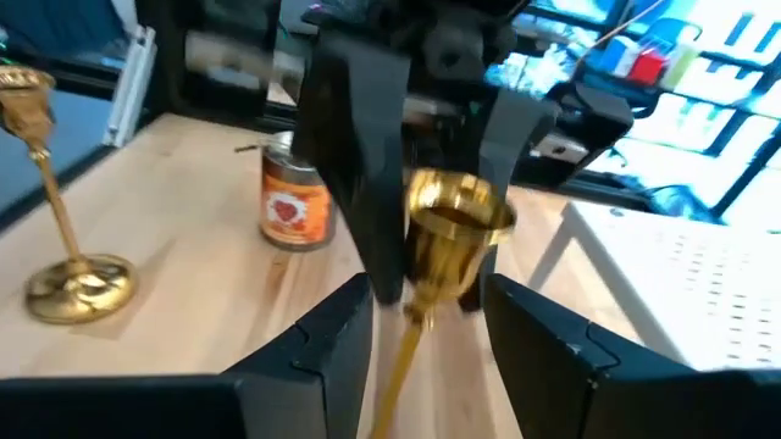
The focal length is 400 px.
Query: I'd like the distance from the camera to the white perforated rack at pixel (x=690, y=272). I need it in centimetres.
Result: 20.9
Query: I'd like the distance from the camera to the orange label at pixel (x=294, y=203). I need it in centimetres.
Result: 34.8
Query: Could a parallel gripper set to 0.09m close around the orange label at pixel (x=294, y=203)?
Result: Yes
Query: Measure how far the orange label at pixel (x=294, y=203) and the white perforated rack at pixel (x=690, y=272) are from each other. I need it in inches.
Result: 11.3
